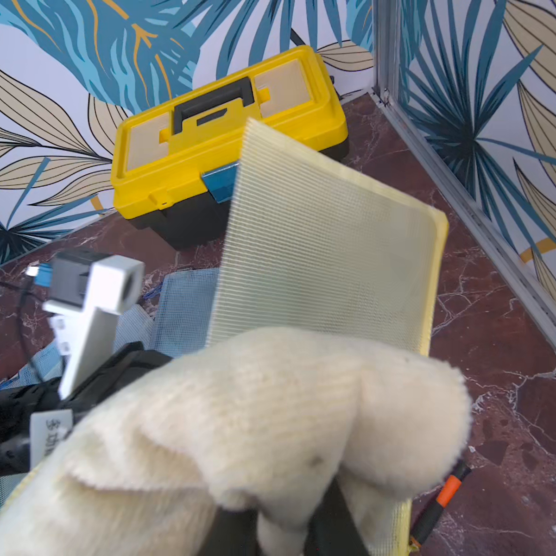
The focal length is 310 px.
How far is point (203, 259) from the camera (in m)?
0.589
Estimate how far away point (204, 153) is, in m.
0.436
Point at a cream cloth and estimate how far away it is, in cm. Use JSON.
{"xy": [260, 413], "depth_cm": 7.1}
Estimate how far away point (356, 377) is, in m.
0.081
